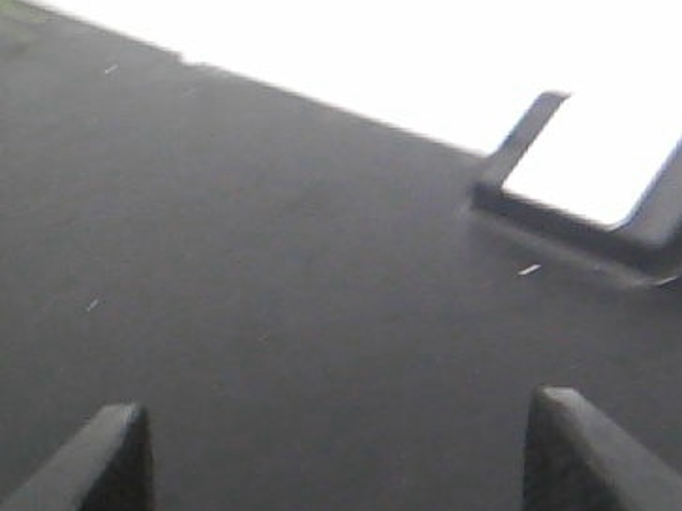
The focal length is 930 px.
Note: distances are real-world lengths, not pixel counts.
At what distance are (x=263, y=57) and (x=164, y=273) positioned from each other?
368 mm

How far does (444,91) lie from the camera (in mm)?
754

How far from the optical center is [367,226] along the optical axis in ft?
2.110

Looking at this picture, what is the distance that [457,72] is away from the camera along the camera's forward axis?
0.736m

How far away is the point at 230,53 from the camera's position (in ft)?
3.071

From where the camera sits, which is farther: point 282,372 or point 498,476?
point 282,372

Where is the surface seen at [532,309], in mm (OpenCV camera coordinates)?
(113, 31, 550)

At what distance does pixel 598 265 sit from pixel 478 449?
7.53 inches

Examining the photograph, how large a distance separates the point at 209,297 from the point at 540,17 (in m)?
0.312

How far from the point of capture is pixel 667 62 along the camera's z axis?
607 millimetres

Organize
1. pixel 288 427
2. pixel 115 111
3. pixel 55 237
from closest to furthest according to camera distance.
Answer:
1. pixel 288 427
2. pixel 55 237
3. pixel 115 111

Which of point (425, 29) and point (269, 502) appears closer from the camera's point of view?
point (269, 502)

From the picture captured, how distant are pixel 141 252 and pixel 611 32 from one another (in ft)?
1.145

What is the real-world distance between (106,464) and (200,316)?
0.455 metres

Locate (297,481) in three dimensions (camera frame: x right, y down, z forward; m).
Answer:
(-0.020, 0.104, 0.431)

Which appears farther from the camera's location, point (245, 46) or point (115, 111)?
point (245, 46)

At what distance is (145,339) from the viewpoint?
1.745ft

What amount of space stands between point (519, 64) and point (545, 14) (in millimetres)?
46

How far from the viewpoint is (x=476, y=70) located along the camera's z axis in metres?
0.724

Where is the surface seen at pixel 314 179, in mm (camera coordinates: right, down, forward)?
(-20, -59, 709)

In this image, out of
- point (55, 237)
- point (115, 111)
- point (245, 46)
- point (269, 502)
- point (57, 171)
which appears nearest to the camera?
point (269, 502)

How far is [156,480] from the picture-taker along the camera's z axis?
433mm

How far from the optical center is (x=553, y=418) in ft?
0.367
